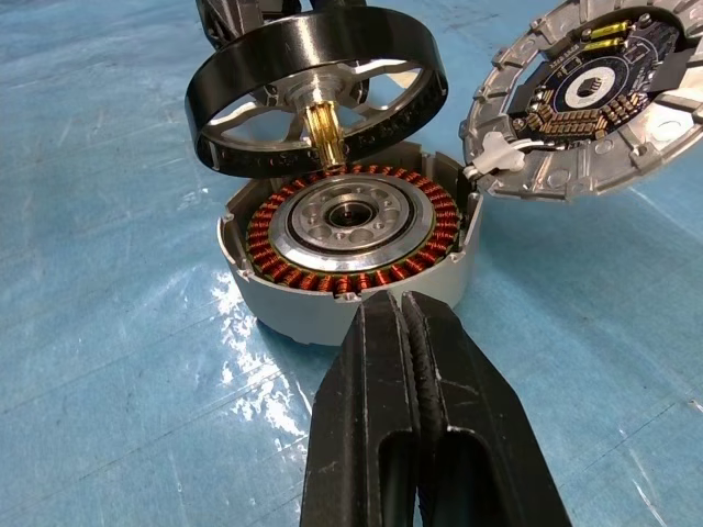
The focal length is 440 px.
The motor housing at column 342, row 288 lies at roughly 0.140 m from the camera.
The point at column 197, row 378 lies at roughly 0.165 m from the camera.
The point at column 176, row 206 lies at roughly 0.229 m from the camera.
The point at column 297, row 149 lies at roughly 0.180 m from the camera.
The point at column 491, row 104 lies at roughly 0.169 m from the camera.
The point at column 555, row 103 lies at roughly 0.153 m from the camera.
